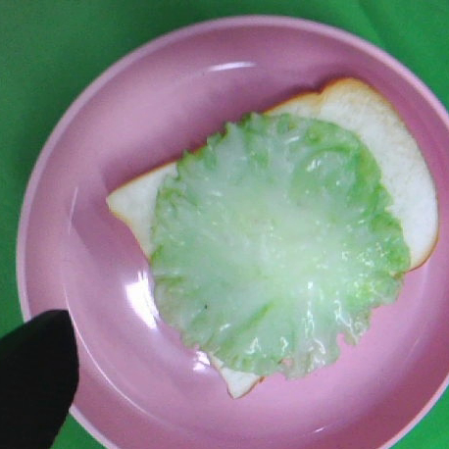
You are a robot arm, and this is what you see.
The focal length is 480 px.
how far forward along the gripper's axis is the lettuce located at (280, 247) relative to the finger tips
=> About 9 cm along the axis.
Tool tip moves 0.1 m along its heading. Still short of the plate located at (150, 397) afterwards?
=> no
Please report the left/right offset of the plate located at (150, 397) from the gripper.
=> Around 6 cm left.
